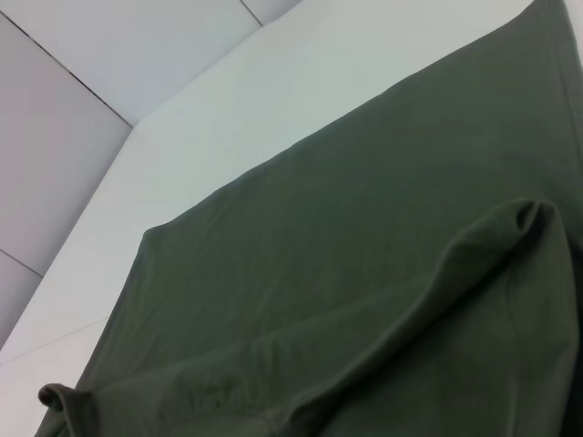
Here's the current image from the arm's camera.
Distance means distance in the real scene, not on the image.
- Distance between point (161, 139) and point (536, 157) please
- The 3D distance between point (161, 139) and point (536, 157) comes to 29.4 inches.
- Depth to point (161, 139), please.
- In this image, the depth of point (161, 139) is roughly 37.9 inches.
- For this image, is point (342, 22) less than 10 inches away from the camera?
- no
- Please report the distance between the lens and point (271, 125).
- The depth of point (271, 125) is 25.7 inches.
